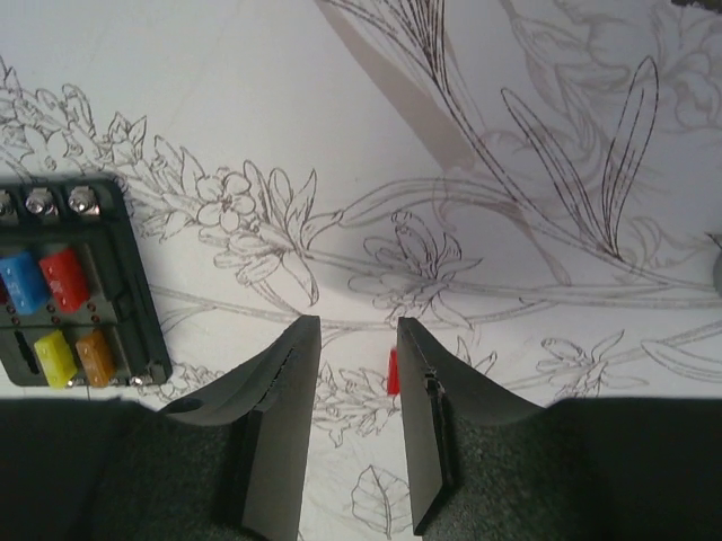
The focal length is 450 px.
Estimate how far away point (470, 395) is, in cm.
8.2
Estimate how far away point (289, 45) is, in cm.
13.3
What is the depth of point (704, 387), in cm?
17.3
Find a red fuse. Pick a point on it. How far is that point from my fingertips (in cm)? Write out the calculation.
Where the fingertips would meet: pixel (347, 326), depth ≈ 14.9 cm
Red fuse: pixel (61, 267), depth ≈ 13.7 cm
Ahead = object depth - fingertip depth = 13.7 - 14.9 = -1.2 cm
Right of the fingertips ≈ -8.9 cm
Down from the fingertips ≈ -2.0 cm
Total distance = √(ahead² + right² + down²) = √((-1.2)² + (-8.9)² + (-2.0)²) = 9.2 cm
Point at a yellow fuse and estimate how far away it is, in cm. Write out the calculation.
Pixel: (53, 352)
Edges: (46, 335), (66, 383)
Size in pixels = √((66 - 46)² + (383 - 335)²) = 52 px
True size ≈ 1.9 cm
Distance = focal length × true size / size in pixels = 450 × 1.9 / 52 = 16.4 cm
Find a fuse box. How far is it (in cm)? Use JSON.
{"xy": [79, 320], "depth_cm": 15.4}
